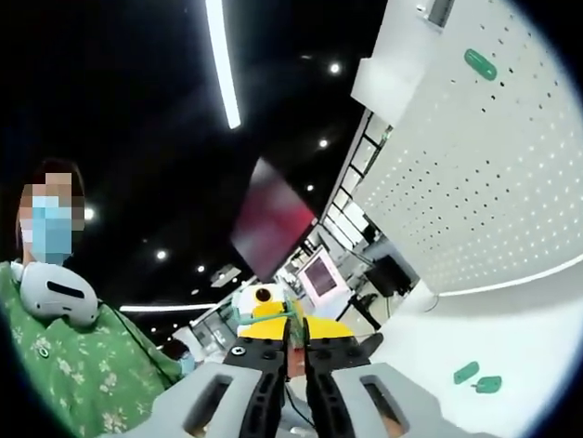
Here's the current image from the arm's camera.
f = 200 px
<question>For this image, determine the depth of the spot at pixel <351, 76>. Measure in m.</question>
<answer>2.503 m</answer>
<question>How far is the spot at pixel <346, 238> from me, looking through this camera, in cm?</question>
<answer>601.9 cm</answer>
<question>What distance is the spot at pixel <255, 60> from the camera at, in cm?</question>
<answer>172.5 cm</answer>
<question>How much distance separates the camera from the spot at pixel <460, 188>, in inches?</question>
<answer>8.6 in</answer>
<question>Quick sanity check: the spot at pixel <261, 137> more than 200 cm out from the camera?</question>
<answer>yes</answer>
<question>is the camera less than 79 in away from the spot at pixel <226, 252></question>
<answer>no</answer>
